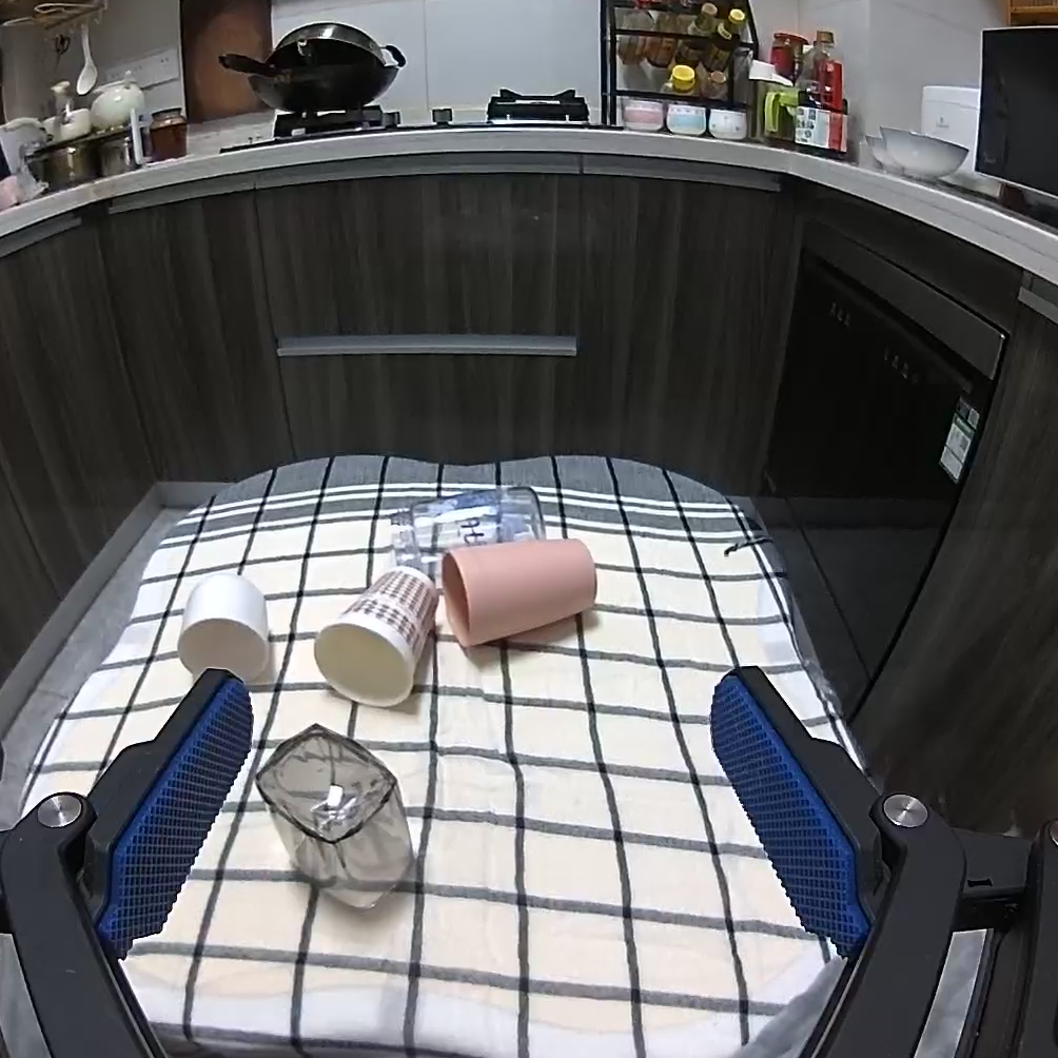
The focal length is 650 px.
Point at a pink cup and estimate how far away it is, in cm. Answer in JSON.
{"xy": [509, 586], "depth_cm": 46.9}
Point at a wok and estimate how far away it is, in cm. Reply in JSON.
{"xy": [327, 67], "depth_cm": 108.3}
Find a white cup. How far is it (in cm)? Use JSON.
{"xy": [221, 633], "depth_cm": 43.0}
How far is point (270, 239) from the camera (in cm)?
112.7
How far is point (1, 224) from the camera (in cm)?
81.3
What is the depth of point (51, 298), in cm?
100.7
